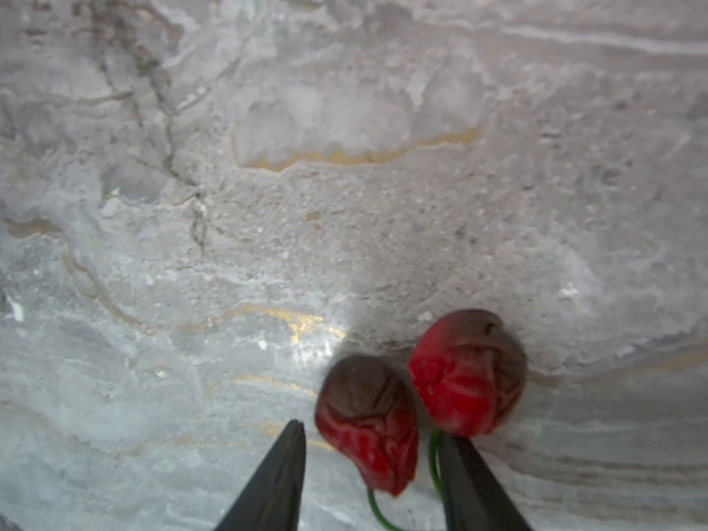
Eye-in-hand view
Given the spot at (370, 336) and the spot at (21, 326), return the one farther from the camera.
spot at (21, 326)
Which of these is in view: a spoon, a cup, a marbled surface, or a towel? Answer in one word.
Surface
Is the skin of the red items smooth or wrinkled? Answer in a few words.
Wrinkled and dented
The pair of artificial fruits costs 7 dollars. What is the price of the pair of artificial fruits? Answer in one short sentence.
The pair costs 7 dollars.
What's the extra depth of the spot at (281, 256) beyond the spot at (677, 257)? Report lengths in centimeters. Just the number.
3.1
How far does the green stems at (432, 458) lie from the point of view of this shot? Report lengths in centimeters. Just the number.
9.8
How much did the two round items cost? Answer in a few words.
Can't tell from the photo
